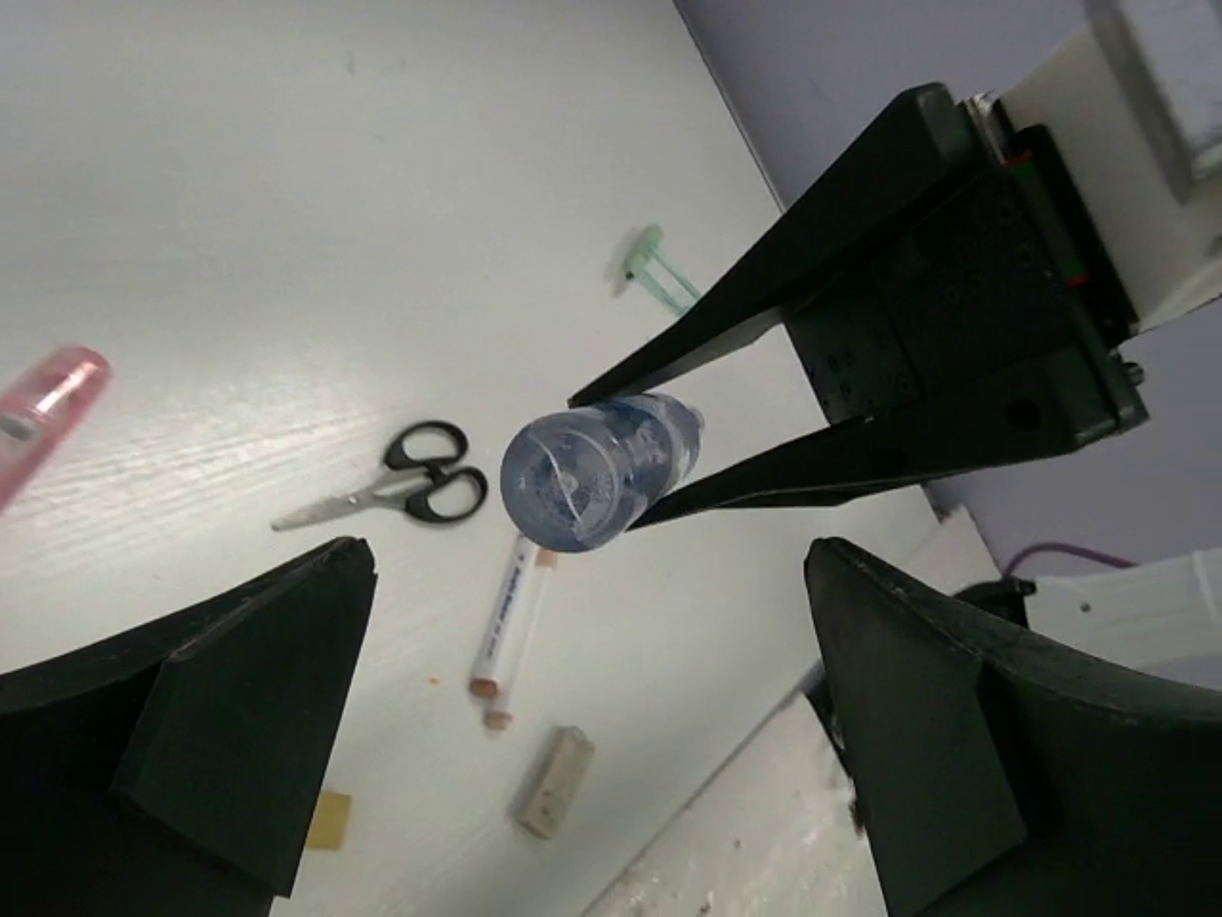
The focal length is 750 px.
would the beige block be more than 4 cm across
[1] Yes
[2] No
Answer: [2] No
ok so the pink marker and the white pen, which one is further away from the camera in this shot
[1] the pink marker
[2] the white pen
Answer: [2] the white pen
How long is the beige block?
[1] 10.1 cm
[2] 18.3 cm
[3] 5.6 cm
[4] 33.3 cm
Answer: [3] 5.6 cm
